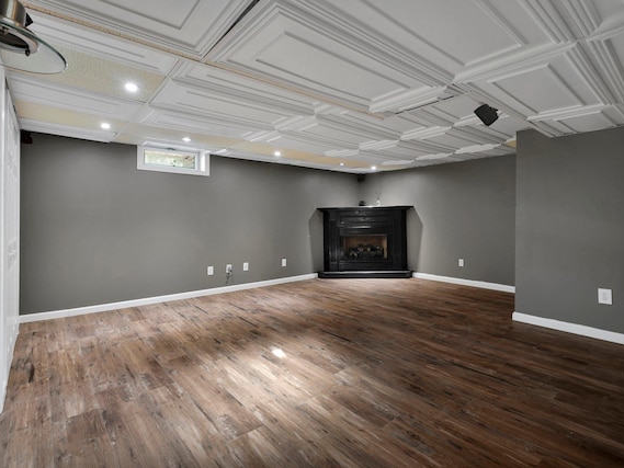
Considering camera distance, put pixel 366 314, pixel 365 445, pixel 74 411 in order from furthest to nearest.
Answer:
pixel 366 314, pixel 74 411, pixel 365 445

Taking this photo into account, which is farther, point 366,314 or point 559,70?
point 366,314

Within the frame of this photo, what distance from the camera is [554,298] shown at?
3517 mm

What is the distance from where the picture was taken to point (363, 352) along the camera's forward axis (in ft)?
9.56

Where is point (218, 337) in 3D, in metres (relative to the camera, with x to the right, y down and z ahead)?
(-0.98, 1.08, 3.31)

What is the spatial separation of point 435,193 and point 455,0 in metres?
5.15

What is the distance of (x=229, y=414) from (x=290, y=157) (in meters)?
4.10

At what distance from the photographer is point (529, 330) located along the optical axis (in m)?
3.44

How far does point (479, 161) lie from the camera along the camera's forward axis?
562 cm

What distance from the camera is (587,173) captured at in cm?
331

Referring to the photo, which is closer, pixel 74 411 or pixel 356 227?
pixel 74 411

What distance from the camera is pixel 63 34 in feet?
5.75

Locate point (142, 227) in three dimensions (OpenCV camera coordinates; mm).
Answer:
(-2416, -91, 4497)

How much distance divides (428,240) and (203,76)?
17.5 feet

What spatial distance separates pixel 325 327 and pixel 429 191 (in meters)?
4.03

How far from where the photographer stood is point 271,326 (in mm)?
3666

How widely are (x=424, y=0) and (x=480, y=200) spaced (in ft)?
16.0

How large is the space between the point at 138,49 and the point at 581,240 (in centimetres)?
434

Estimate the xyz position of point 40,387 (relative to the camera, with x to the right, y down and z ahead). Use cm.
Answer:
(-201, 114, 235)

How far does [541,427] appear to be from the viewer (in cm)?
184

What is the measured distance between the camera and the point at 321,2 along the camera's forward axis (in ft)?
4.78

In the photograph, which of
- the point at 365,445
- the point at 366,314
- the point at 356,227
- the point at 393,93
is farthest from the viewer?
the point at 356,227

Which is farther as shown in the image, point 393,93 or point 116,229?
point 116,229
